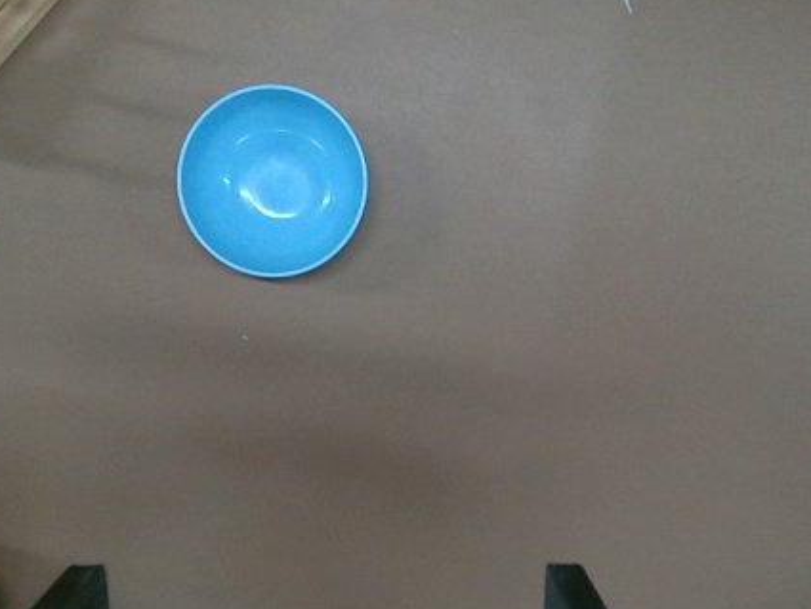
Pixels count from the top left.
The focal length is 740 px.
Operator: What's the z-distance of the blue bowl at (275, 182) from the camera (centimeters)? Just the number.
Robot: 55.9
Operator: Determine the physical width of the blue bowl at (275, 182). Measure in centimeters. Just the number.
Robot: 13.6
